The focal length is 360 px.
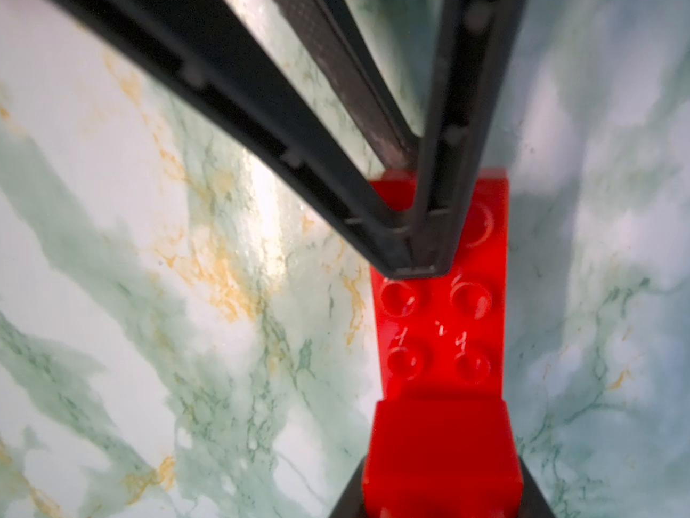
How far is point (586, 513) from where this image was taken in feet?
0.436

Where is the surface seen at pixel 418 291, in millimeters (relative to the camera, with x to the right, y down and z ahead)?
(16, 7, 76)

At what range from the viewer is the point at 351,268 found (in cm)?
12.6

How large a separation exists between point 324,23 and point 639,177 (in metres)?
0.096

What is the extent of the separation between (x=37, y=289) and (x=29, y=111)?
0.195 ft

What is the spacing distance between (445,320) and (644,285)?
0.266ft

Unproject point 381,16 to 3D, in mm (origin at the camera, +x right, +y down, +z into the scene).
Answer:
(11, -62, 101)

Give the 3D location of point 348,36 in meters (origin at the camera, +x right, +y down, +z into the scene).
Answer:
(0.002, -0.045, 0.081)

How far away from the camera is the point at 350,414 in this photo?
0.477ft

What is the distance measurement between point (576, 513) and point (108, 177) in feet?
0.709

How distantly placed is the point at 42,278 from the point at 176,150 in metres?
0.074

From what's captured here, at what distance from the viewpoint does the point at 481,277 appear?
0.072 meters

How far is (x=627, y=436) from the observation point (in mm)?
118

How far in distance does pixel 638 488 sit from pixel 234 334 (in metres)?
0.174

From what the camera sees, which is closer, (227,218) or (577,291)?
(577,291)

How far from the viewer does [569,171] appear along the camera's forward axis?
9.8 centimetres

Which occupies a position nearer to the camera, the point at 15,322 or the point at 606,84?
the point at 606,84

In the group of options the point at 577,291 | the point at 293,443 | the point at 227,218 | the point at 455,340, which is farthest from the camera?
the point at 293,443

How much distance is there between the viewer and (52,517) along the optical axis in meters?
0.206

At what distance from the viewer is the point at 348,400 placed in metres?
0.144

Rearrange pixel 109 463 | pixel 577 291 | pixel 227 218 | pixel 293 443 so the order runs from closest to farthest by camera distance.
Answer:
1. pixel 577 291
2. pixel 227 218
3. pixel 293 443
4. pixel 109 463

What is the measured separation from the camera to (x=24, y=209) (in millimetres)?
150

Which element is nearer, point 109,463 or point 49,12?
point 49,12
